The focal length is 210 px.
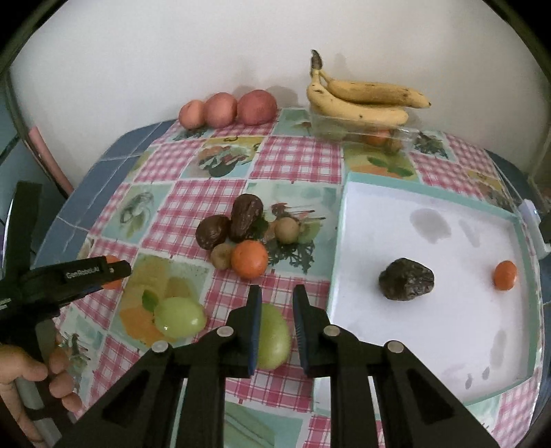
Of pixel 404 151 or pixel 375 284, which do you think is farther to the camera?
pixel 404 151

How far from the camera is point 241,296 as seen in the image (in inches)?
7.58

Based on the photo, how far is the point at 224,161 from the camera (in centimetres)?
30.4

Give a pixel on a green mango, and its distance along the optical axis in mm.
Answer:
[274, 339], 124 mm

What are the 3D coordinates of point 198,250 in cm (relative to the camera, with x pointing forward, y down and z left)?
(22.7, 1.6, 8.5)

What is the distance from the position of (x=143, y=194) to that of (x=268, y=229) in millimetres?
235

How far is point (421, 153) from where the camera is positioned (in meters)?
0.28

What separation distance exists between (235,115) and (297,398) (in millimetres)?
457

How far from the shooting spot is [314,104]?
259mm

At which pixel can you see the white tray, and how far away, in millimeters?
(430, 338), 137 millimeters

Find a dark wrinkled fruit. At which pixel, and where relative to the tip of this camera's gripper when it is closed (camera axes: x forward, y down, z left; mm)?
(406, 279), offset (13, -2, -104)

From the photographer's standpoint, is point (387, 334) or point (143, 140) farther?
point (143, 140)

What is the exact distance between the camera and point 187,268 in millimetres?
217

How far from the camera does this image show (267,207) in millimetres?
246

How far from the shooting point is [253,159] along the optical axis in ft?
0.98

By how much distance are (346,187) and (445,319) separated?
0.569 feet

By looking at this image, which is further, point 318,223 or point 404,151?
point 404,151

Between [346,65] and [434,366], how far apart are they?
1.580 ft

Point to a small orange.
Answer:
[504,275]

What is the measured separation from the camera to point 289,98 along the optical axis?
0.39m

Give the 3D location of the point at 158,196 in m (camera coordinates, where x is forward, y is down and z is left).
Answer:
(0.290, -0.062, 0.180)
